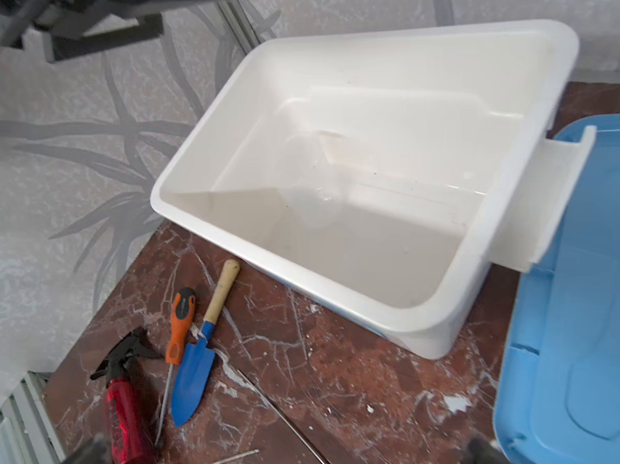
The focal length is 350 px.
In standard image coordinates, is the x value of the blue trowel greater than half the image width?
A. yes B. no
=> B
If the gripper moved left, as seen from its wrist camera, would that carry it toward the blue trowel?
A. no B. yes
=> B
